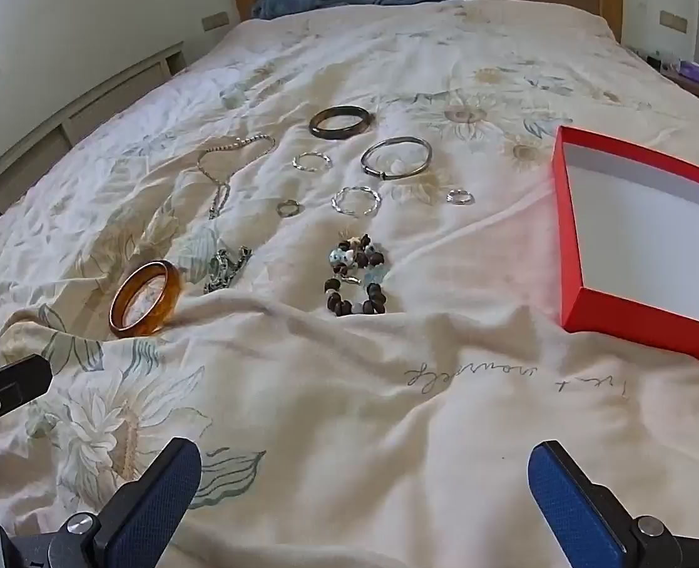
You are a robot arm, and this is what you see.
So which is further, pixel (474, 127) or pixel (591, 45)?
pixel (591, 45)
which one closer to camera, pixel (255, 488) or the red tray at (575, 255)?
pixel (255, 488)
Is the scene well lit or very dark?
Fairly well lit
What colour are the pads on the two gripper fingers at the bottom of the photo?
The pads on the gripper fingers are blue.
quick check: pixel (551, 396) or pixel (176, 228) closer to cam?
pixel (551, 396)
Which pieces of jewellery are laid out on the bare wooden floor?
The jewellery isn't on a wooden floor; it is laid out on a bed with a floral cover.
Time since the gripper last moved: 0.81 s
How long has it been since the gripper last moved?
It has been 0.81 s since the gripper last moved.
